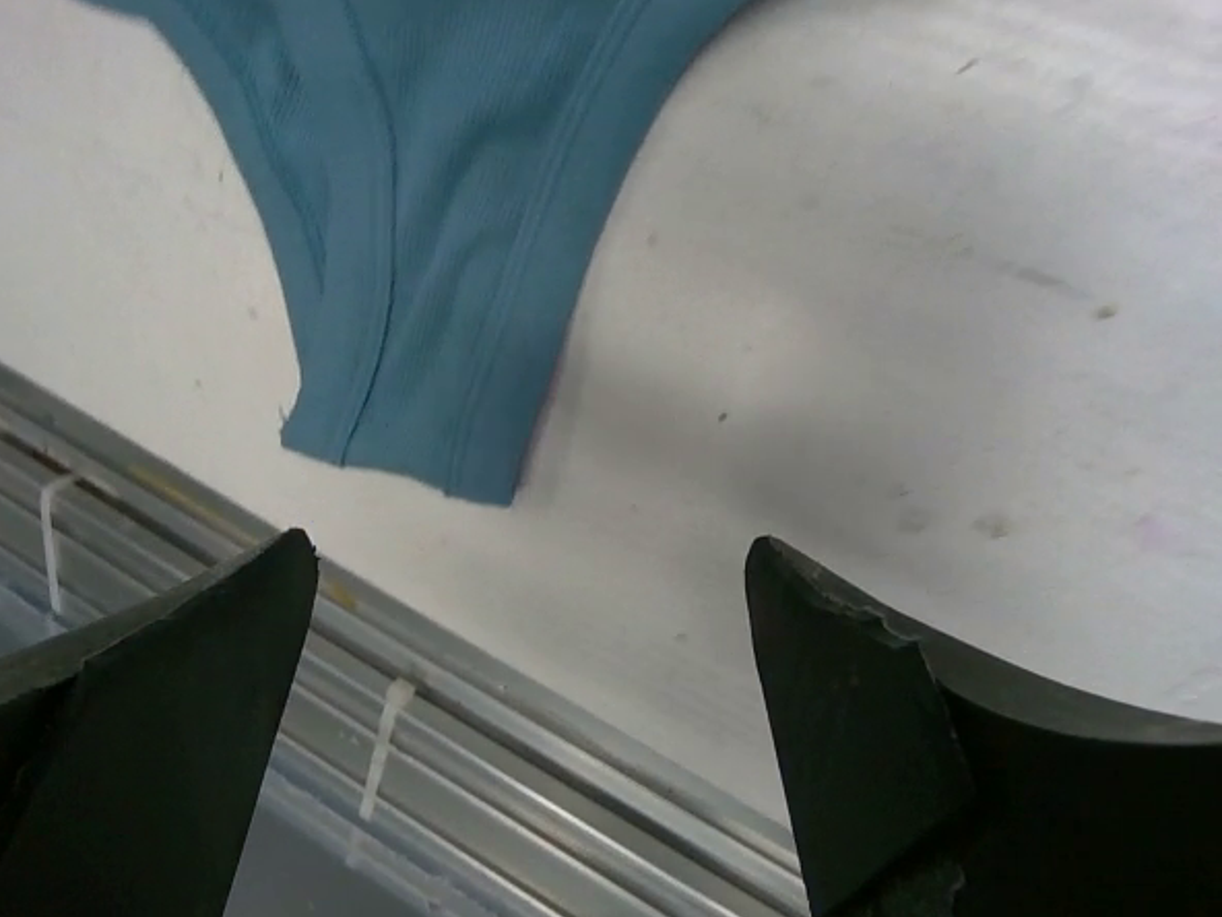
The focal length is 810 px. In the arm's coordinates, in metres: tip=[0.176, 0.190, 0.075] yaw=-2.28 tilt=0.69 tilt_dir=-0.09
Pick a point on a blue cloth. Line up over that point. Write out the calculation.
Blue cloth: at (434, 118)
Where the gripper would land: (642, 459)
Gap right in the picture ≈ -0.052 m
Gap up in the picture ≈ 0.079 m
Picture right, in the arm's axes = (cos(yaw), sin(yaw)) = (cos(-2.28), sin(-2.28)) = (-0.651, -0.759)
Picture up, in the arm's axes = (-sin(yaw), cos(yaw)) = (0.759, -0.651)
Move = gap right × picture right + gap up × picture up = -0.052 × (-0.651, -0.759) + 0.079 × (0.759, -0.651) = (0.094, -0.012) m
Goal = tip + move = (0.176, 0.190) + (0.094, -0.012) = (0.270, 0.178) m
Length of the move = √(0.094² + (-0.012)²) = 0.095 m
Lined up before moving (within 0.02 m)? 0.095 ≥ 0.02, so no
